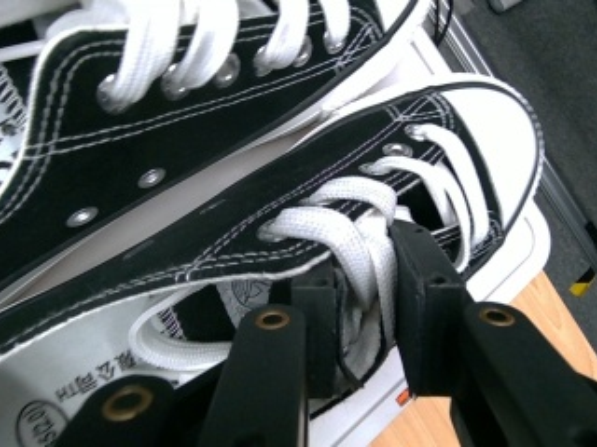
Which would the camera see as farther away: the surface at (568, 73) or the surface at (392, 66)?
the surface at (568, 73)
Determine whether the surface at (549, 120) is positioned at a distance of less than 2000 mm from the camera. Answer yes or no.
yes
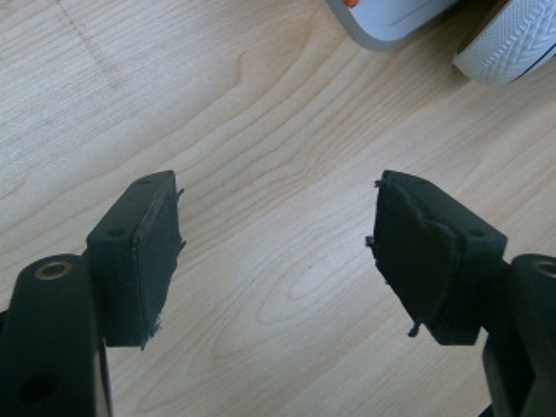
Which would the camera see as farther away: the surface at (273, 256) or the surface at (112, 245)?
the surface at (273, 256)
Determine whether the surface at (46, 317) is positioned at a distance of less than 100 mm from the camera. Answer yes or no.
yes
